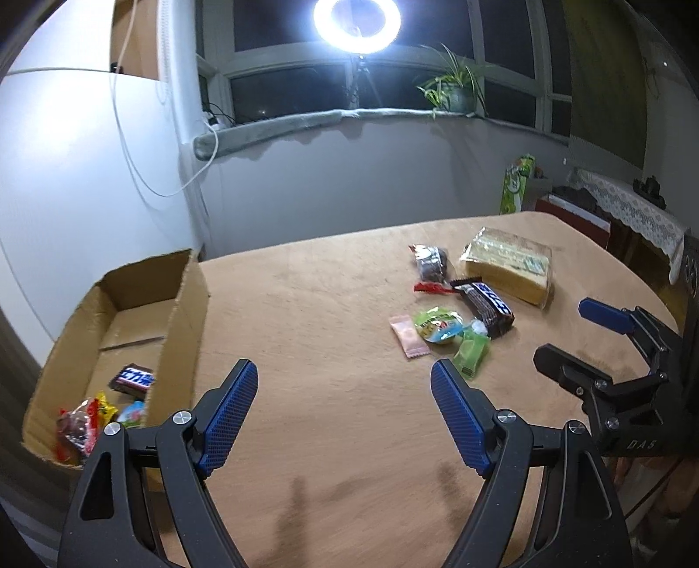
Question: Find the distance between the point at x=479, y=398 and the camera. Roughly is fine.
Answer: 8 cm.

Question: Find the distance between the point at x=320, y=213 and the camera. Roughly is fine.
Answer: 79 cm.

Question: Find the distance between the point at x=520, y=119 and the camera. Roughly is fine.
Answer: 143 cm.

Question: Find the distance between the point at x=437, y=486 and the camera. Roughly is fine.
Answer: 13 cm.

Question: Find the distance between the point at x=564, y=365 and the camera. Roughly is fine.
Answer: 11 cm.

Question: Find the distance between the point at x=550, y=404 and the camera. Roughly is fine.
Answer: 16 cm.

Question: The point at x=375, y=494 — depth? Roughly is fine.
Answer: 13 cm.

